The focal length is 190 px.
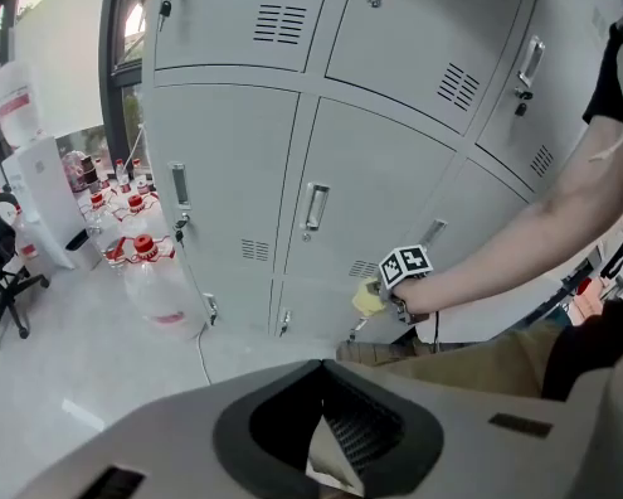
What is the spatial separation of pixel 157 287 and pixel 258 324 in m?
0.41

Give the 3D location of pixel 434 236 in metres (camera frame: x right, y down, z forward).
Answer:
(0.304, -0.038, 0.421)

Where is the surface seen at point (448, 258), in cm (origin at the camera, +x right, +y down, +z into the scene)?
(38.8, 2.0, 46.6)

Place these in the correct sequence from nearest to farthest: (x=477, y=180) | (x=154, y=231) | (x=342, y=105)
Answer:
1. (x=342, y=105)
2. (x=477, y=180)
3. (x=154, y=231)

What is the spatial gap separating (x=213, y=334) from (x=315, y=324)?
50.1 centimetres

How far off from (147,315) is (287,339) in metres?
0.60

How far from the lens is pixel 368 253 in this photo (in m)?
0.47

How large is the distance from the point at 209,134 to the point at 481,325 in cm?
112.5

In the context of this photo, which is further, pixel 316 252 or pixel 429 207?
pixel 316 252

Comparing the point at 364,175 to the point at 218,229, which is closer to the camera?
the point at 364,175

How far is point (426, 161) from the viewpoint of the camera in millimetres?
312

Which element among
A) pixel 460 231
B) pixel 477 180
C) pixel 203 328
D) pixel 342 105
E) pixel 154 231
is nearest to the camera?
pixel 342 105

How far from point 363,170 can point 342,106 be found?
0.12 m

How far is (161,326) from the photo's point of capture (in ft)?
2.05

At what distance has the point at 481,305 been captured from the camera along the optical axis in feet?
1.75

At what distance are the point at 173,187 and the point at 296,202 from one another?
0.27m

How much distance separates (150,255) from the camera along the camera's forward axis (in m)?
0.52

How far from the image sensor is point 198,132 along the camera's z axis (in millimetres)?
290

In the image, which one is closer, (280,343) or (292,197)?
(292,197)

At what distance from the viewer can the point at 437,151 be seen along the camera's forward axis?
0.30m

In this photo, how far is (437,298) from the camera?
301 millimetres

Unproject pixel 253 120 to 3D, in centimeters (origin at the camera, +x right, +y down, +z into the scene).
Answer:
(-9.6, -21.7, 28.3)

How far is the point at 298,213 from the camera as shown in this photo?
40.2cm
